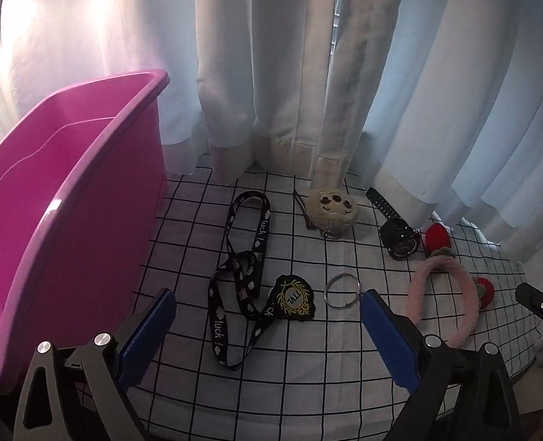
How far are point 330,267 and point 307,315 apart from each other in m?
0.074

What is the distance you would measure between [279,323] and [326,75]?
11.64 inches

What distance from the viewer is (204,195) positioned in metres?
0.360

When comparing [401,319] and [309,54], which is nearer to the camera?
[401,319]

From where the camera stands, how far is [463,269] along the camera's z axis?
0.289 meters

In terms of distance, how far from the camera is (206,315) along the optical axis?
25.4cm

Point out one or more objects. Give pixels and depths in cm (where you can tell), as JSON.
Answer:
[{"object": "black printed fabric lanyard", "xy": [245, 275], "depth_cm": 28.3}, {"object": "glossy magenta plastic bin", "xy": [56, 217]}]

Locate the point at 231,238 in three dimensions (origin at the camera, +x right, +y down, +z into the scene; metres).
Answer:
(-0.054, 0.025, 0.319)

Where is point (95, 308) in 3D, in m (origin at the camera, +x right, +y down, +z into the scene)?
(-0.160, 0.080, 0.163)

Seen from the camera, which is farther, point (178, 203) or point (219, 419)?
point (178, 203)

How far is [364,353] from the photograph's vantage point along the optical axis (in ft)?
0.788

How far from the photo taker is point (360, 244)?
0.334 metres

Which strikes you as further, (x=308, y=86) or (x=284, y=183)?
(x=284, y=183)

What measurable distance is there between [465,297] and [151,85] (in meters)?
0.534

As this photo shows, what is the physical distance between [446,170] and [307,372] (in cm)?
31.3

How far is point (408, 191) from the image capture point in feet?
1.045

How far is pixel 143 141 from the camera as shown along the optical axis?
0.732ft

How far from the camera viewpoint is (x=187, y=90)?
275 mm
